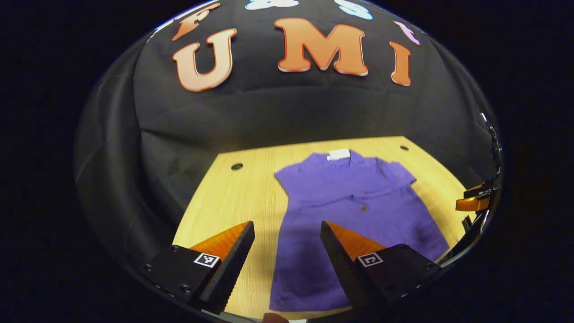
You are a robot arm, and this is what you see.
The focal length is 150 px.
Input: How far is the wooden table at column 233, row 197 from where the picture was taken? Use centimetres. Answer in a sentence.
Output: Along the camera's viewing axis, the wooden table at column 233, row 197 is 46.2 centimetres out.
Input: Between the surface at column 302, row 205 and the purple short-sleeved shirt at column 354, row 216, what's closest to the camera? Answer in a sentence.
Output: Out of the surface at column 302, row 205 and the purple short-sleeved shirt at column 354, row 216, closest to the camera is the purple short-sleeved shirt at column 354, row 216.
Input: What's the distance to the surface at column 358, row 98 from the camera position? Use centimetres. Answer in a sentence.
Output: The distance from the camera to the surface at column 358, row 98 is 52.2 centimetres.
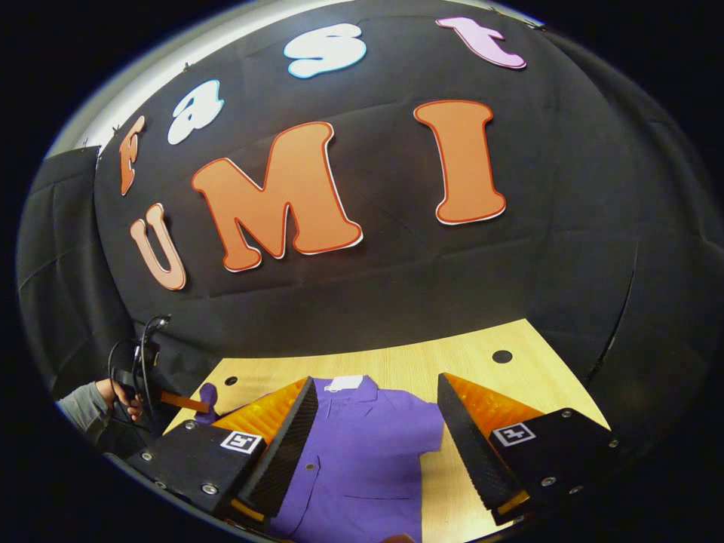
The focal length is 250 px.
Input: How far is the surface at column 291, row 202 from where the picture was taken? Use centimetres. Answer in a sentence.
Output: Along the camera's viewing axis, the surface at column 291, row 202 is 45.5 centimetres out.
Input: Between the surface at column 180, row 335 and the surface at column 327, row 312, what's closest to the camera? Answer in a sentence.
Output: Out of the surface at column 180, row 335 and the surface at column 327, row 312, closest to the camera is the surface at column 327, row 312.
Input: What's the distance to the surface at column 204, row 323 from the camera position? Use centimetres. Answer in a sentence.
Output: The distance from the camera to the surface at column 204, row 323 is 66.7 centimetres.
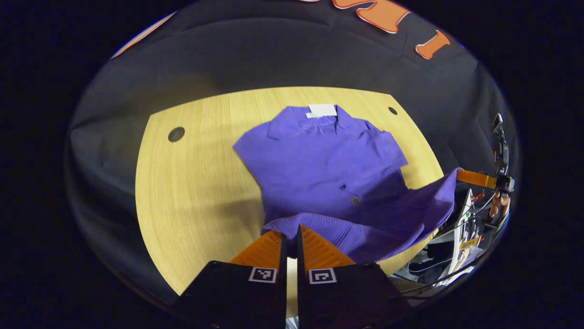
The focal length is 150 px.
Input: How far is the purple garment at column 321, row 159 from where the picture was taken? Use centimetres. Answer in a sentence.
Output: Along the camera's viewing axis, the purple garment at column 321, row 159 is 38.7 centimetres out.
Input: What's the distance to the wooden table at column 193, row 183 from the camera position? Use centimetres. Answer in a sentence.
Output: The distance from the camera to the wooden table at column 193, row 183 is 31.8 centimetres.
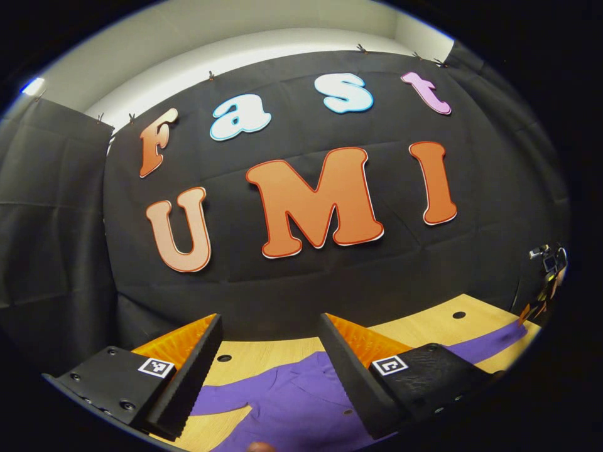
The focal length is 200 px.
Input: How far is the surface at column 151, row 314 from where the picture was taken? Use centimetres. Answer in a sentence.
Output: Along the camera's viewing axis, the surface at column 151, row 314 is 68.6 centimetres out.
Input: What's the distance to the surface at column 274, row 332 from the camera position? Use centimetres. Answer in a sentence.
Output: The distance from the camera to the surface at column 274, row 332 is 68.7 centimetres.
